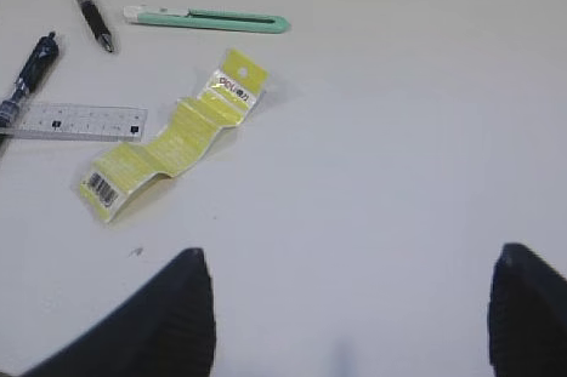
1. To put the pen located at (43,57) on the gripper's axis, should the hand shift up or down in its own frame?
Down
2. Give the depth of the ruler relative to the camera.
16.2in
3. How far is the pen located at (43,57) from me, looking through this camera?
17.5in
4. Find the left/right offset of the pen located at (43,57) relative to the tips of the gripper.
Left 8.6in
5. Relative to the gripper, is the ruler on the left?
Yes
